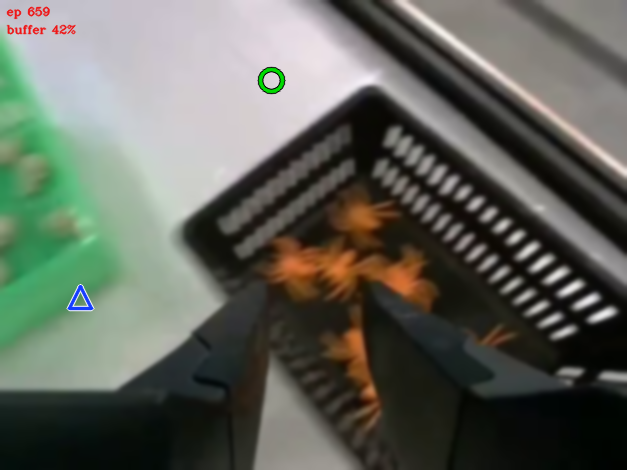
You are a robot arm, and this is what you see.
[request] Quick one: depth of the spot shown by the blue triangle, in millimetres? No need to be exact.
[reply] About 212 mm
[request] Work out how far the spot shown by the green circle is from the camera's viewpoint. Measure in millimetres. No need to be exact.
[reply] About 270 mm
